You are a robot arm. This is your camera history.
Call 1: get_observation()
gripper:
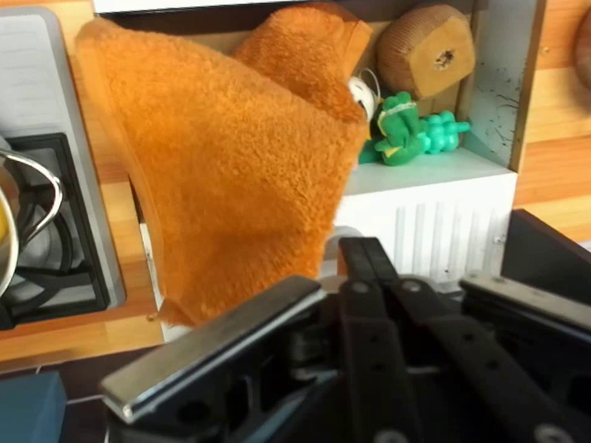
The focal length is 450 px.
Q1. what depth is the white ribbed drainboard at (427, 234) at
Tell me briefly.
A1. 15.6in from the camera.

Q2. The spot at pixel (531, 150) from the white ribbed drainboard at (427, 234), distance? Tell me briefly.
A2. About 4.3in apart.

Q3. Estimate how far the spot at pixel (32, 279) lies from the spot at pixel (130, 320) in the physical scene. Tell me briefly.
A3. Roughly 3.4in.

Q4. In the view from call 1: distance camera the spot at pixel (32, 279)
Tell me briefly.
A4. It's 12.0in away.

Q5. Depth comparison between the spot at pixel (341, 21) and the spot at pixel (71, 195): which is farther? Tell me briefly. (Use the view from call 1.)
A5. The spot at pixel (341, 21) is the farther one.

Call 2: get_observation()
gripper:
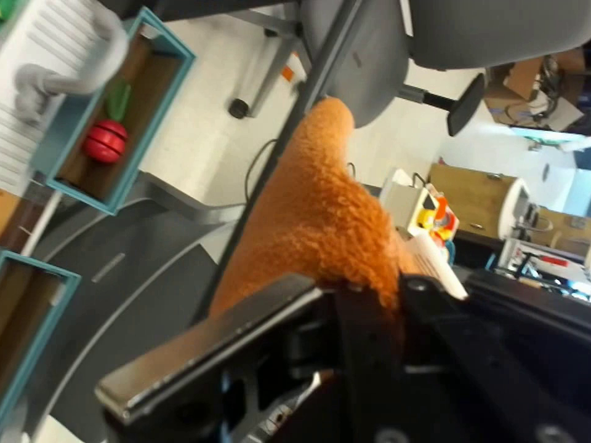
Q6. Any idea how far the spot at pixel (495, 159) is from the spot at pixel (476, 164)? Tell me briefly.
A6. It comes to 17.1in.

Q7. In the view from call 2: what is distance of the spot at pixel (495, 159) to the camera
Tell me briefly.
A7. Somewhere near 157.4in.

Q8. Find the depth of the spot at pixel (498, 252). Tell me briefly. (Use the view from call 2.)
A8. 101.1in from the camera.

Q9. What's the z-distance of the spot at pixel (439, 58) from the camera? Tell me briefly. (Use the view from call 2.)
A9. It's roughly 61.5in from the lens.

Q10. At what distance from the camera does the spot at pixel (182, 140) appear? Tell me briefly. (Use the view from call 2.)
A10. It's 61.8in away.

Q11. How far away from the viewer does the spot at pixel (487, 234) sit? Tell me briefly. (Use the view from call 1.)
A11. That's 16.1in.

